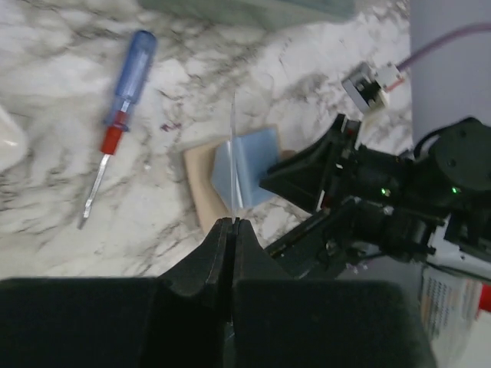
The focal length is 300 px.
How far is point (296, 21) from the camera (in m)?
0.331
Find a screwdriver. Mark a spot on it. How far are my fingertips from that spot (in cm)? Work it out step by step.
Where the fingertips would meet: at (234, 225), depth ≈ 14.9 cm
Screwdriver: at (142, 49), depth ≈ 28.2 cm
Ahead = object depth - fingertip depth = 28.2 - 14.9 = 13.3 cm
Right of the fingertips ≈ -9.3 cm
Down from the fingertips ≈ -14.9 cm
Straight-line distance = sqrt(ahead^2 + right^2 + down^2) = sqrt(13.3^2 + (-9.3)^2 + (-14.9)^2) = 22.0 cm
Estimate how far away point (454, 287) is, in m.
0.802
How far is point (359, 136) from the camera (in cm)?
31.1
